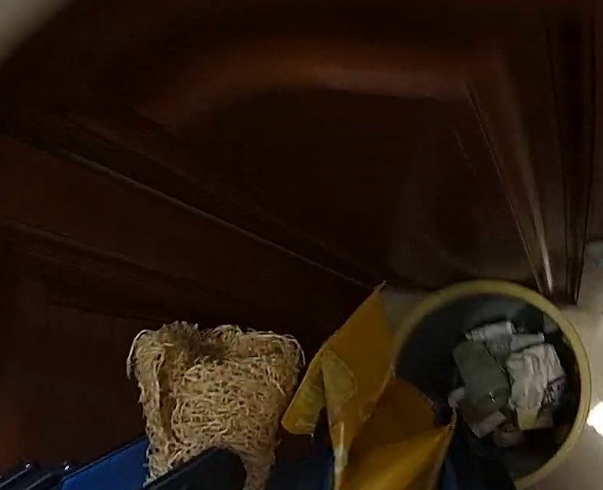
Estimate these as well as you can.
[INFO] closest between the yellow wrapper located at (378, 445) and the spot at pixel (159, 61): the yellow wrapper located at (378, 445)
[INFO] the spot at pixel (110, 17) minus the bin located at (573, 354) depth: -28.9 centimeters
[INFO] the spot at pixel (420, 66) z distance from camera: 15.1 centimeters
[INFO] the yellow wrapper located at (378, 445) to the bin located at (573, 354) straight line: 42.8 centimeters
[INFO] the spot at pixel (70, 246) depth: 29.6 centimeters
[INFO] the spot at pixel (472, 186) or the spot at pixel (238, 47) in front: the spot at pixel (238, 47)
